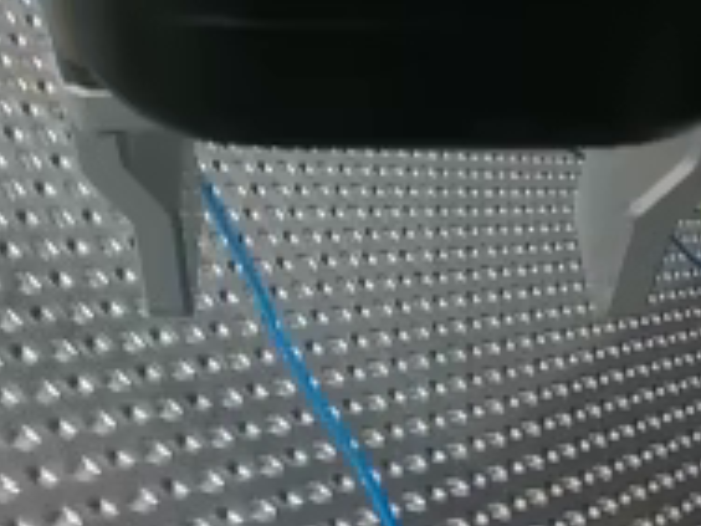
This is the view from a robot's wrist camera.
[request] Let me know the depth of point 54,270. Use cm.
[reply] roughly 39.0 cm
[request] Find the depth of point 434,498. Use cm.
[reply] roughly 43.0 cm
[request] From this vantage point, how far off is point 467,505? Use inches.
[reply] roughly 17.2 in
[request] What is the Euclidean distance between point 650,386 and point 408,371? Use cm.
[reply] roughly 18.0 cm
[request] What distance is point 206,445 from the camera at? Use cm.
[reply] roughly 37.7 cm
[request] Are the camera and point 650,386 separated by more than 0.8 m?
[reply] no
